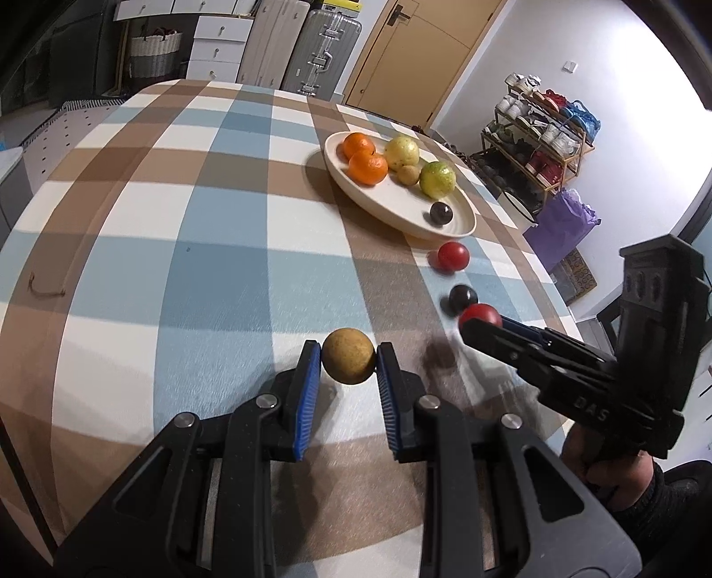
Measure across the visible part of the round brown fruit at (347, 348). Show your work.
Actual size ≈ 2.7 cm
Endpoints: (346, 384), (349, 327)
Size in pixels = √((349 − 346)² + (384 − 327)²) = 57 px
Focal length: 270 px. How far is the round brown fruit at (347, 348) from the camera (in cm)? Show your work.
Depth = focal length × actual size ÷ size in pixels = 270 × 2.7 ÷ 57 = 12.8 cm
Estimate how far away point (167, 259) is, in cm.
16.5
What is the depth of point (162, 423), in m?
0.105
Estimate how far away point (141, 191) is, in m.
0.188
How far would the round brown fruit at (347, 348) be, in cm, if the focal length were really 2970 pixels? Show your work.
Depth = focal length × actual size ÷ size in pixels = 2970 × 2.7 ÷ 57 = 140.7 cm
